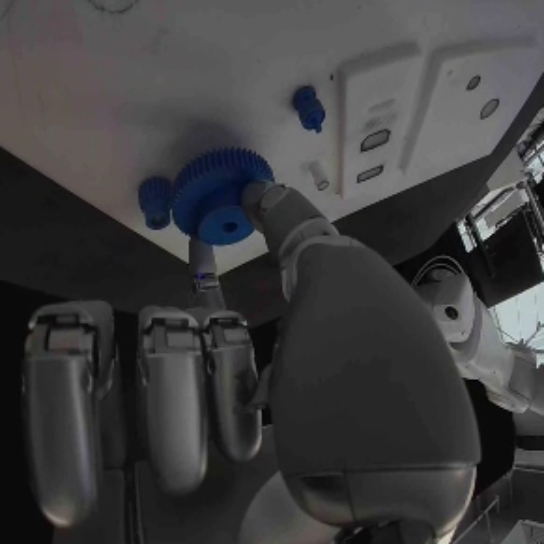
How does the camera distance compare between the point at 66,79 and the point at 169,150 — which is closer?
the point at 66,79

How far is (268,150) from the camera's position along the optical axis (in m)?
0.156

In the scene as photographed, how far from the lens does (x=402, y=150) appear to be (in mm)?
197

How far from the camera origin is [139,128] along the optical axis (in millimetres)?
107

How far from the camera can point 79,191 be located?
119mm

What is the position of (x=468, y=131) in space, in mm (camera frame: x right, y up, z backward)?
(189, 109, -186)

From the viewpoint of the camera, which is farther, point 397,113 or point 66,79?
point 397,113

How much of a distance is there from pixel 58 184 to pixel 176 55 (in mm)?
92

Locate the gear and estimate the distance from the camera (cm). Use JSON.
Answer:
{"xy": [217, 189], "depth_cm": 13.6}

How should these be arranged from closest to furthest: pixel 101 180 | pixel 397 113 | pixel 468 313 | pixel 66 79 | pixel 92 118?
pixel 66 79 < pixel 92 118 < pixel 101 180 < pixel 397 113 < pixel 468 313

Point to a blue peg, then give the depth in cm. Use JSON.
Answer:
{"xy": [307, 107], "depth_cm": 12.2}

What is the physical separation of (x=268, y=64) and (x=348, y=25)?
0.043 metres

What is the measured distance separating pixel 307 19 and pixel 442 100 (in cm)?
11.8

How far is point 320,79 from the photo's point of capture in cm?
12.1

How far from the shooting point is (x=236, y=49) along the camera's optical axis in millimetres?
94

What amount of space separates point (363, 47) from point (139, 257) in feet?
0.705

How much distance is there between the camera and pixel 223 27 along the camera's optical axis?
8.4 centimetres

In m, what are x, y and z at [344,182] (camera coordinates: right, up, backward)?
(0.061, 0.060, -0.201)

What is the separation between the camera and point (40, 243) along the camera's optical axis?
140mm
